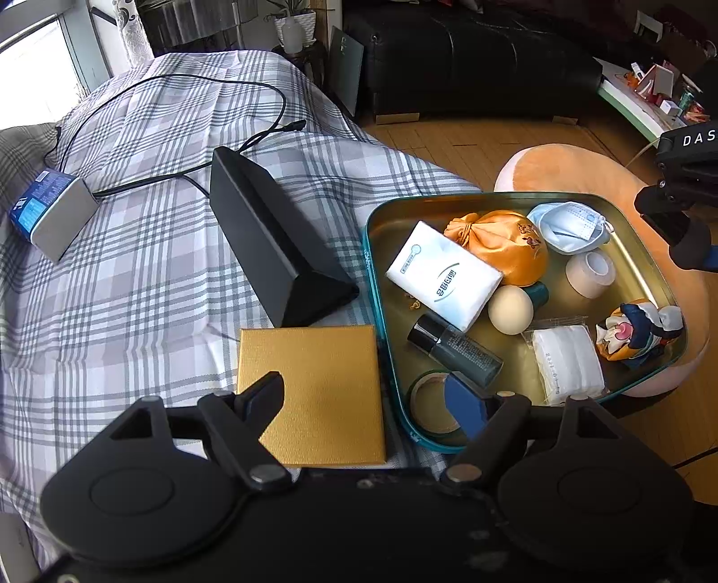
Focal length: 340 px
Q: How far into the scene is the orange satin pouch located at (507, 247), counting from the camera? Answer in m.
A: 0.241
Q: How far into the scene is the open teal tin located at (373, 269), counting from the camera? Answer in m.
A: 0.240
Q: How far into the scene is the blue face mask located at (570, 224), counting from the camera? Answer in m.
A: 0.267
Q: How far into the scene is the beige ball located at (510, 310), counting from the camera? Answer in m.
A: 0.233
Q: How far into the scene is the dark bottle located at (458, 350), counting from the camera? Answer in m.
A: 0.222
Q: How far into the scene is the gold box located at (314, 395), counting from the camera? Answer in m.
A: 0.182
